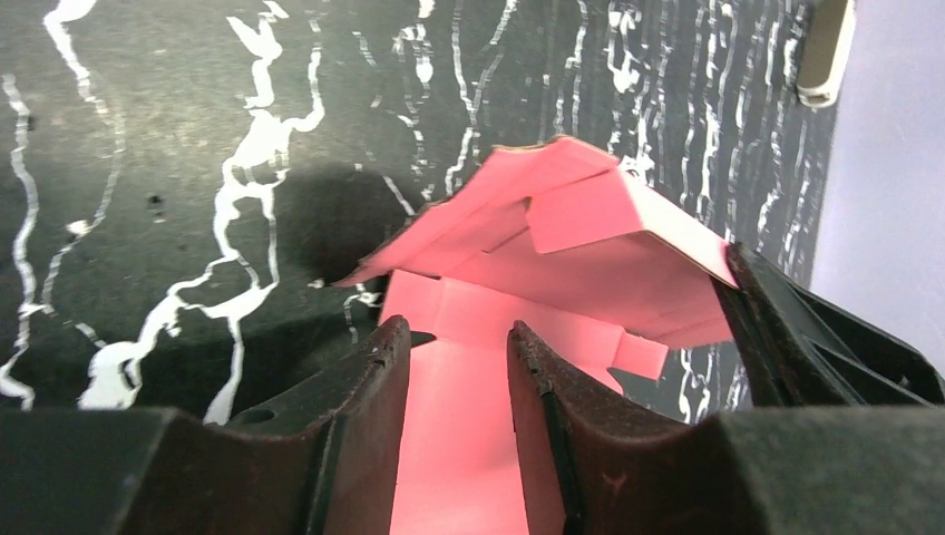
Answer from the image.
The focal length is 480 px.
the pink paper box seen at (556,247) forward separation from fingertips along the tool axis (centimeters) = 0.7
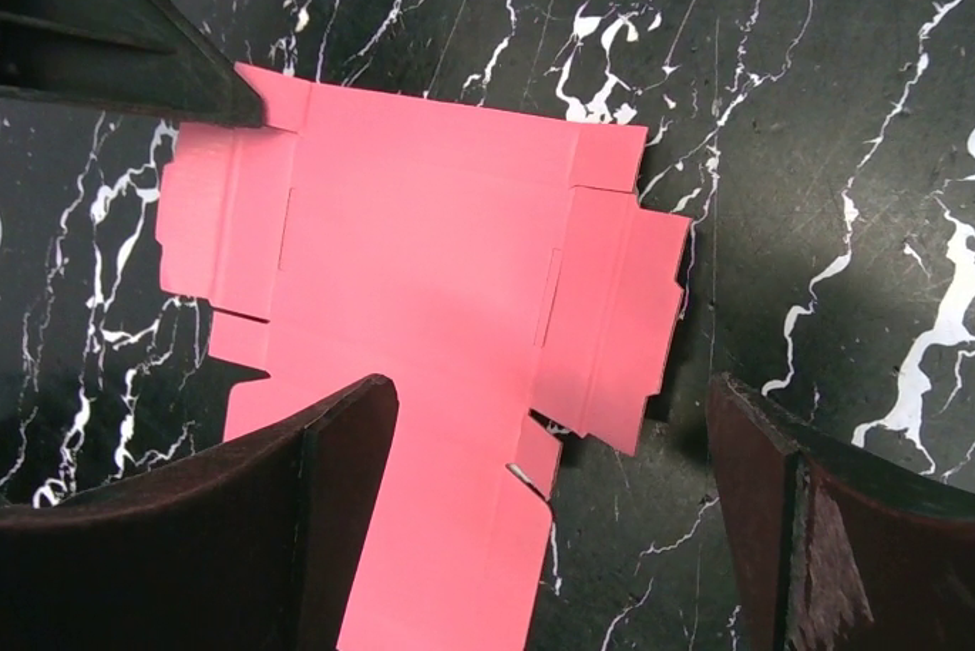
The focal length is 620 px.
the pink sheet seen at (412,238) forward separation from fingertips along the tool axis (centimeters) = 9.2
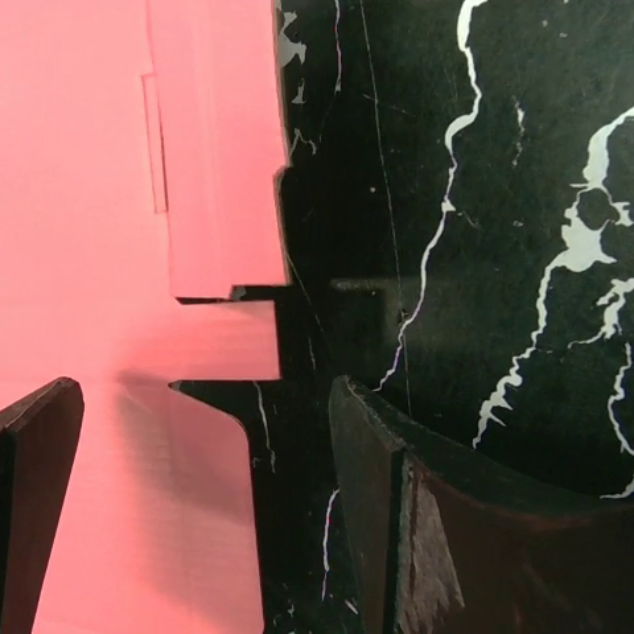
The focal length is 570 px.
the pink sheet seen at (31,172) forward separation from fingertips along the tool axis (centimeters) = 5.8
